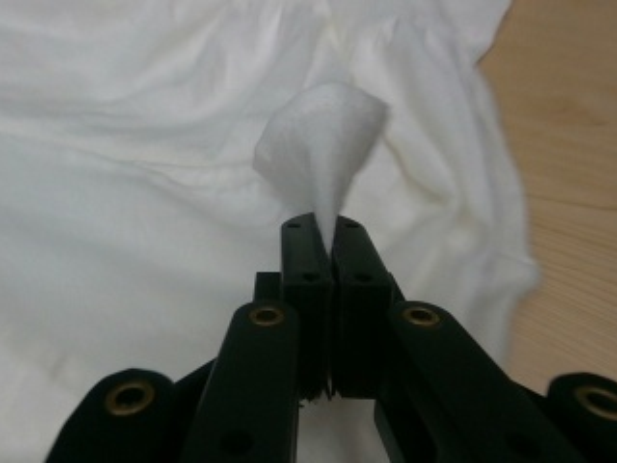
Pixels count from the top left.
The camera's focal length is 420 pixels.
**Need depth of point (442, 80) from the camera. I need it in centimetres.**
About 26.9 cm.

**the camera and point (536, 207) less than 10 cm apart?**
no

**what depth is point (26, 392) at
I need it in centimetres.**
It's roughly 16.7 cm from the lens.

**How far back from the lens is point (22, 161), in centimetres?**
About 23.5 cm.

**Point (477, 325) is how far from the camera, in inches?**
About 7.1 in from the camera.

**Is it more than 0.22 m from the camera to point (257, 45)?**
yes

